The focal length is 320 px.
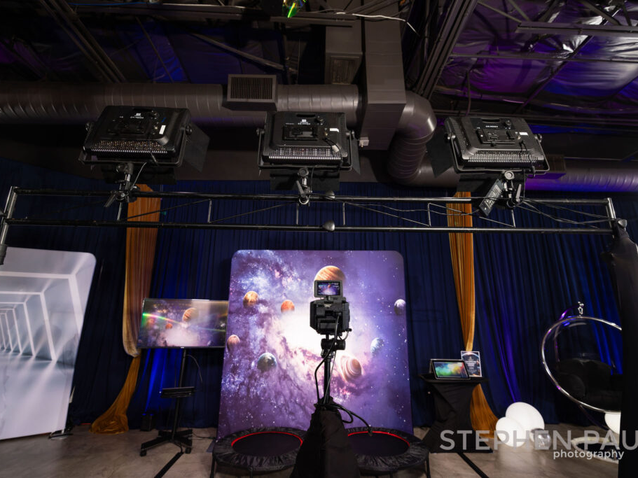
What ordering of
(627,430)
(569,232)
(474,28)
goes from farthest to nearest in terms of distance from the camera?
(474,28)
(569,232)
(627,430)

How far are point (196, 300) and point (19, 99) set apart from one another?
2.89m

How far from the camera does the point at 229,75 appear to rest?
3406 mm

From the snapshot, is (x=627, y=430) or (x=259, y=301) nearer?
(x=627, y=430)

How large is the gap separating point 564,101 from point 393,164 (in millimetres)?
2571

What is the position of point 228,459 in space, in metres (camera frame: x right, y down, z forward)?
(-0.69, 1.69, 2.42)

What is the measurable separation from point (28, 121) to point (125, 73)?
1.30 m

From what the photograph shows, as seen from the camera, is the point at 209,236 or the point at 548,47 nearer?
the point at 548,47

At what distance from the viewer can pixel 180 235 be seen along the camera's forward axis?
497 centimetres

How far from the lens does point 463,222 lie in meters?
4.93

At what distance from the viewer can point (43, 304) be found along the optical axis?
13.1ft

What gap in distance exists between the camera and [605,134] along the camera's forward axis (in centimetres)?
524

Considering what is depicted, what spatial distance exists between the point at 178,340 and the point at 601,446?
4.88 metres

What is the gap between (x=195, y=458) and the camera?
10.7 ft

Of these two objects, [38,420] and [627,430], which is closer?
[627,430]

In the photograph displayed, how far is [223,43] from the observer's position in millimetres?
3719

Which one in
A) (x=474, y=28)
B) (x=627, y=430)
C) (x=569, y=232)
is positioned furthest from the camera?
(x=474, y=28)

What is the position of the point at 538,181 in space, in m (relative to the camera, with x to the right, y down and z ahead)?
(3.37, -0.88, 4.83)

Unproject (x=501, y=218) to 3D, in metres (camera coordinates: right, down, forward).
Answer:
(3.18, -0.36, 5.50)

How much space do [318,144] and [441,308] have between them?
371cm

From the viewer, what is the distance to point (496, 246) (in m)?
5.15

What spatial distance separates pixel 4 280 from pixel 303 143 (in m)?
4.19

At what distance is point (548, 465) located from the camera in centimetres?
314
